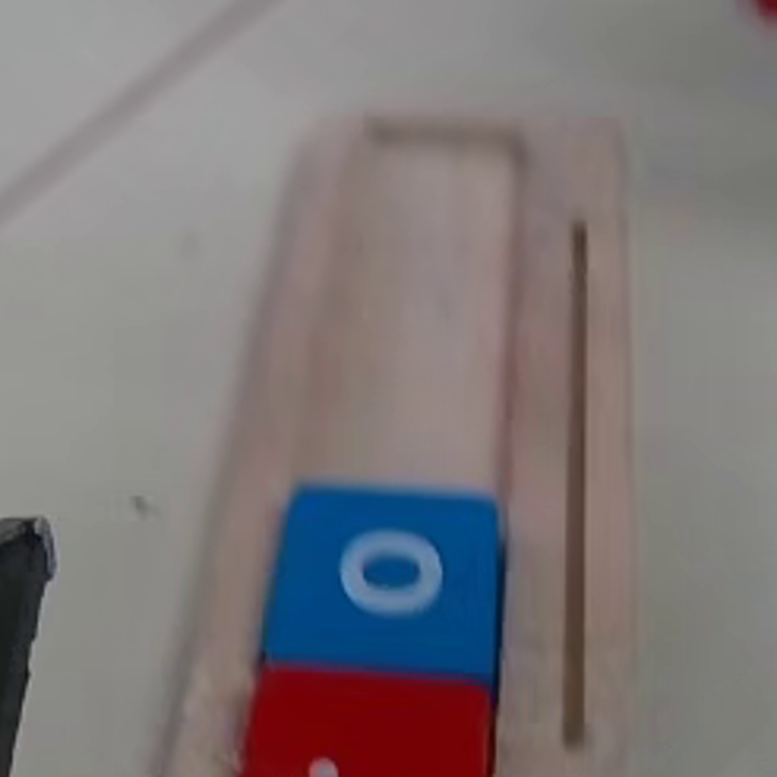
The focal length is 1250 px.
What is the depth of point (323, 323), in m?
0.207
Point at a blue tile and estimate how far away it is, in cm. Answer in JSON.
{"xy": [386, 582], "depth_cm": 16.5}
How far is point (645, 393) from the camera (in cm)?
19.6
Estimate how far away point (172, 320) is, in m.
0.209
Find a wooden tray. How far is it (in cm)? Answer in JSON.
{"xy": [443, 342], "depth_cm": 20.4}
